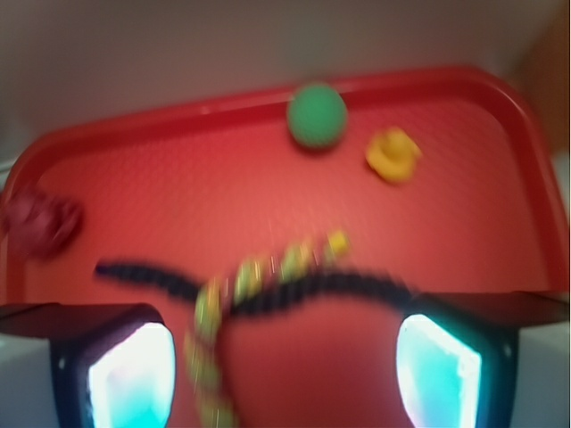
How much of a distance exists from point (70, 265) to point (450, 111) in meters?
0.305

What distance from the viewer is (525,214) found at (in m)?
0.196

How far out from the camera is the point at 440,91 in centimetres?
21.3

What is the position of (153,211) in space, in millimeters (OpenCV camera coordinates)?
(-85, -5, 213)

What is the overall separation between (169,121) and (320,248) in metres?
0.145

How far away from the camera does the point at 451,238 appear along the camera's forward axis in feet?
0.643

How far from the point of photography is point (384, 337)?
18.5 cm

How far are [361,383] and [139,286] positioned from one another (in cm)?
16.0

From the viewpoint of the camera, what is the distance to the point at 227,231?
0.677ft

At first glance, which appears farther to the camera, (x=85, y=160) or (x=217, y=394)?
(x=85, y=160)

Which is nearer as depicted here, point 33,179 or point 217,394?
point 217,394

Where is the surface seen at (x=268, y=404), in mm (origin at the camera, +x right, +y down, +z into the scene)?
(-2, 118, 181)

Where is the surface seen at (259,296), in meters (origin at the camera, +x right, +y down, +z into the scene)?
(-0.008, 0.049, 0.185)

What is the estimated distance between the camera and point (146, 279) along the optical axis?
0.200 m

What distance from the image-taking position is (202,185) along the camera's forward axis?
215 millimetres

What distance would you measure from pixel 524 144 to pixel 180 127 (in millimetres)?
254

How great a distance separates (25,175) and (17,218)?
0.058 m

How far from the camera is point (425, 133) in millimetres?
212

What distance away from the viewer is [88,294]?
0.667 ft

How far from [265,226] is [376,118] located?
11.6cm
